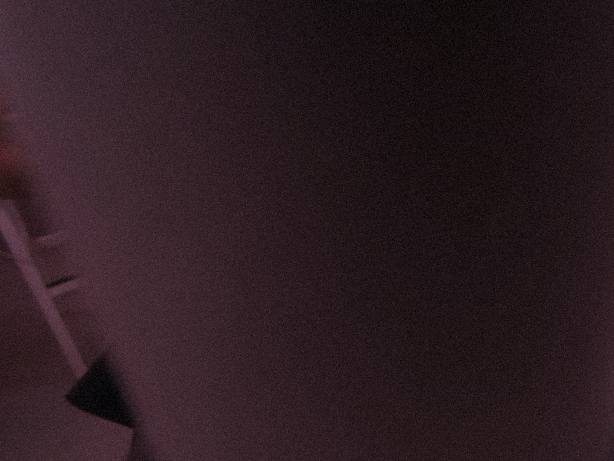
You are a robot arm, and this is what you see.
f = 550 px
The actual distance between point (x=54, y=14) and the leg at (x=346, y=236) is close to 3.3 cm.
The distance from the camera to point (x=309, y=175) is 5.2 cm.
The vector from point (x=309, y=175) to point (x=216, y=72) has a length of 1.2 cm.
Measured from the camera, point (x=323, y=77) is 4.9 cm away.
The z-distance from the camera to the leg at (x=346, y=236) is 5.3 cm.
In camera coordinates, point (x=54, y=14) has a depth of 5.1 cm.
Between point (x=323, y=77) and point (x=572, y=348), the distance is 4.0 cm.
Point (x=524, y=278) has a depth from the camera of 5.4 cm.
